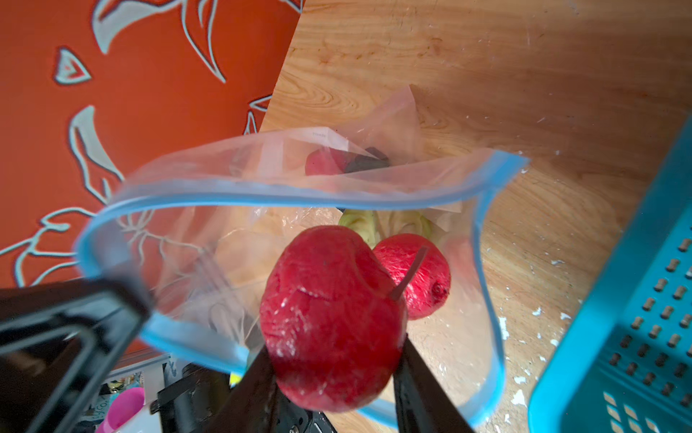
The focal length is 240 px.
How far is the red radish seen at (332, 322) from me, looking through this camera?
7.2 centimetres
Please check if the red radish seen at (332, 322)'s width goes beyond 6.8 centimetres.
no
